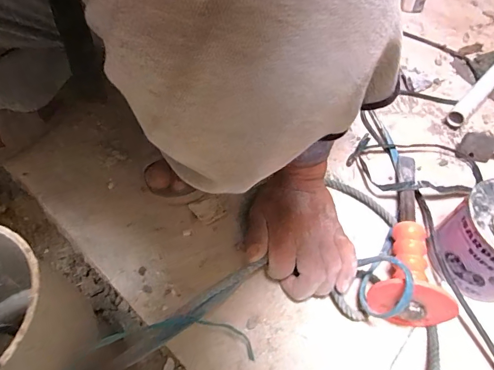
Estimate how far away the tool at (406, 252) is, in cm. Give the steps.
Opposite edges: (398, 158), (447, 320)
True span across the line of sight: about 19.0 cm
Span in the image = sqrt((447 - 398)^2 + (320 - 158)^2) = 169 px
Focal length: about 360 px
Depth = focal length * true span / span in the image = 360 * 19.0 / 169 = 40.5 cm
